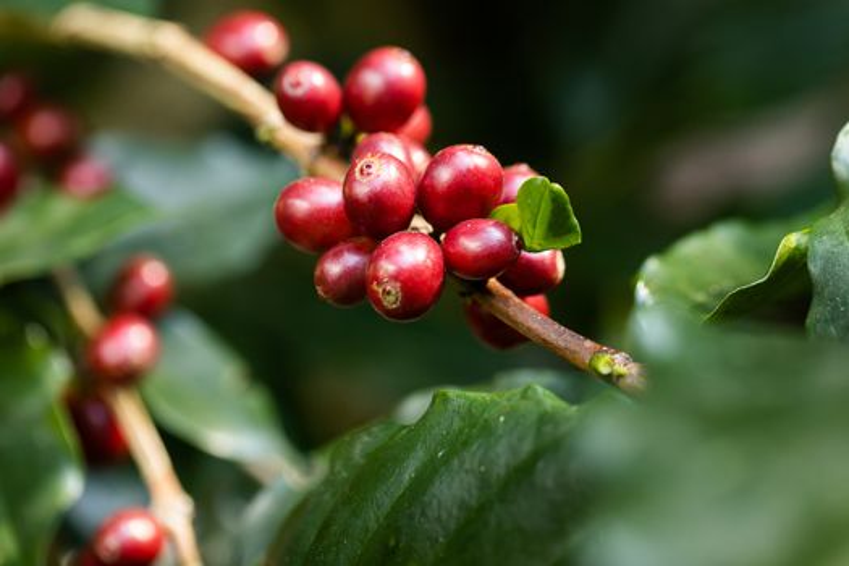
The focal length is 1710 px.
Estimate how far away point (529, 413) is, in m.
0.25
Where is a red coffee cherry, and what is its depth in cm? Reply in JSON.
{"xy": [405, 275], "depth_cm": 26.9}
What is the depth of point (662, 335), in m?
0.21
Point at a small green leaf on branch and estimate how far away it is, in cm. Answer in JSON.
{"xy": [540, 215], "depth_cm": 27.7}
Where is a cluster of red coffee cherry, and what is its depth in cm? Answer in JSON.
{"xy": [392, 188], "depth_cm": 27.8}
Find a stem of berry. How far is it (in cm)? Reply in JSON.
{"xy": [561, 340], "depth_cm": 26.9}
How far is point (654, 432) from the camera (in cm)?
20.0
